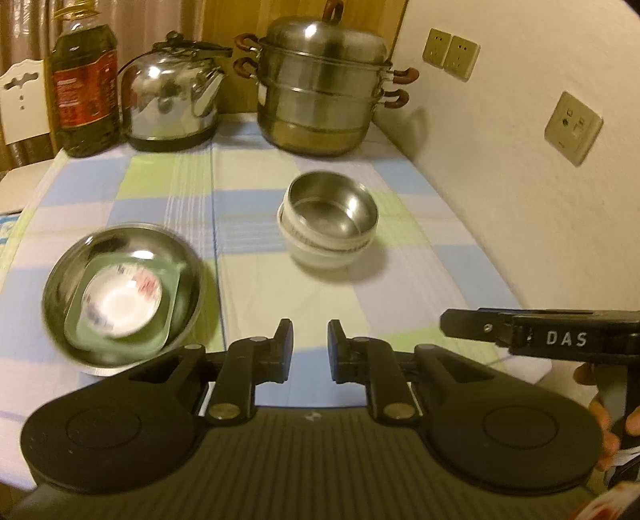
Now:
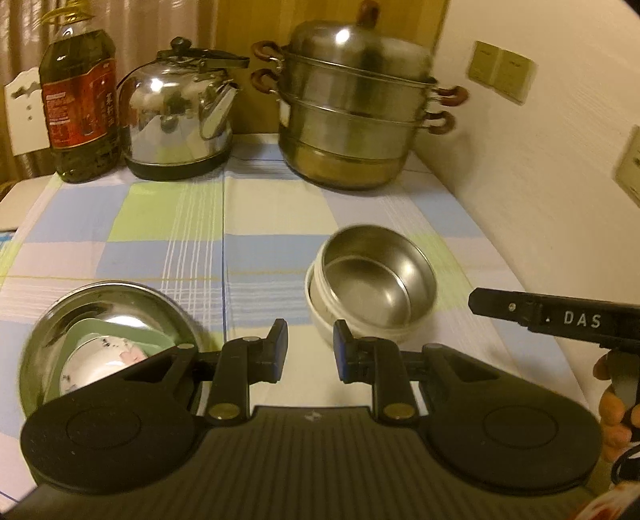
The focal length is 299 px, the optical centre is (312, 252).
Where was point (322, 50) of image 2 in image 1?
[293, 42]
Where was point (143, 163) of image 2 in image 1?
[143, 138]
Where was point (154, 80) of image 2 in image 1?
[152, 68]
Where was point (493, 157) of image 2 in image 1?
[444, 127]
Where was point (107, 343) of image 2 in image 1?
[121, 269]
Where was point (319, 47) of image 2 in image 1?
[290, 40]
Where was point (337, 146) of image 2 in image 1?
[306, 120]
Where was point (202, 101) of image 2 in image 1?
[194, 85]
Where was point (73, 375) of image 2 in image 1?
[93, 295]
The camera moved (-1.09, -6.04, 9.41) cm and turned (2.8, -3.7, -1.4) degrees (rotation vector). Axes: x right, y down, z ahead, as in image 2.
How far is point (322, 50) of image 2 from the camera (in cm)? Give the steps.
Same point in image 1: (293, 42)
Lens distortion: too large to triangulate
Estimated depth ≈ 37.3 cm
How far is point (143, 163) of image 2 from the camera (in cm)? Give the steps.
Same point in image 1: (143, 138)
Lens distortion: too large to triangulate
Estimated depth ≈ 45.0 cm
